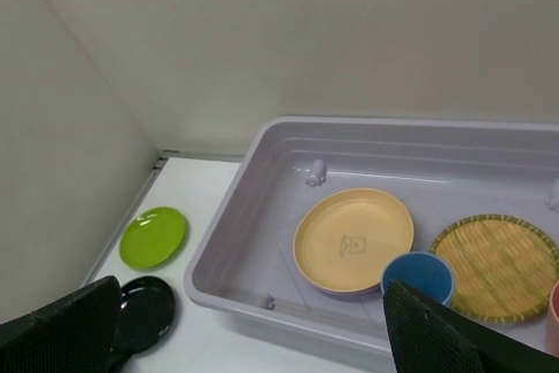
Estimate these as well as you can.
Prompt: With columns numbered from the left edge, is the column shift that would bring the green plate seen at <152, 238> to the centre positive or negative?
Response: positive

Prompt: Hit the green plate seen at <152, 238> from its left side, as seen in the image: would it move toward the picture's middle?
Response: yes

